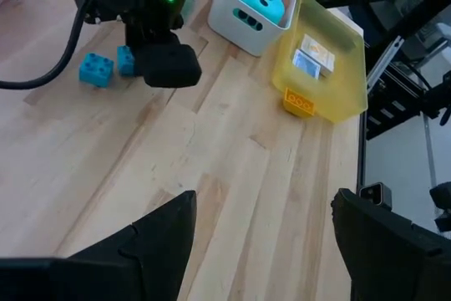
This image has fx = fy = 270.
remaining TCP advance to the small blue block located at (97, 65)? In m, please. Leave out the unit. 0.257
What's the planar correction from the current tool axis to the small blue block located at (97, 65)? In m, please. Leave out the unit. Use signs: + is right and up. -0.190, 0.043
